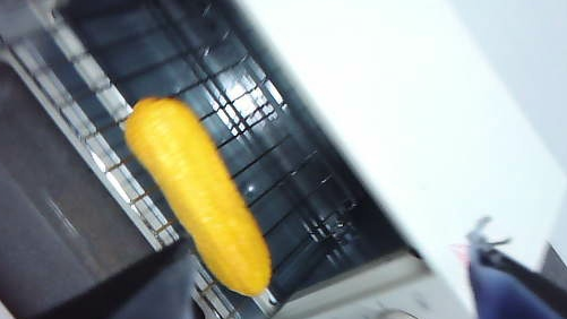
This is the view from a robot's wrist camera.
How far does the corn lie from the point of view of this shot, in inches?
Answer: 11.8
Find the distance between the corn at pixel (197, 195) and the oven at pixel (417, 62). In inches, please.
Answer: 6.4
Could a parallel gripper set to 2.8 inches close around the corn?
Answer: yes
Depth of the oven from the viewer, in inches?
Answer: 13.1
